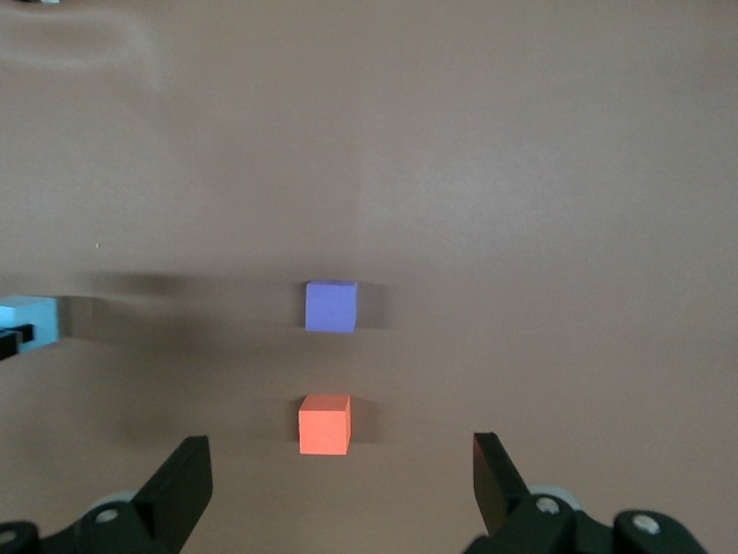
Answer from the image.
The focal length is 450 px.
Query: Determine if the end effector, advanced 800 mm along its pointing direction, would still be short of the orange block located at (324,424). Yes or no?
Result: No.
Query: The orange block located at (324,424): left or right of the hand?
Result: That's left.
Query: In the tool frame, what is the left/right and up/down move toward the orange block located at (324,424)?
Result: You'd move 47 mm to the left and 177 mm down.
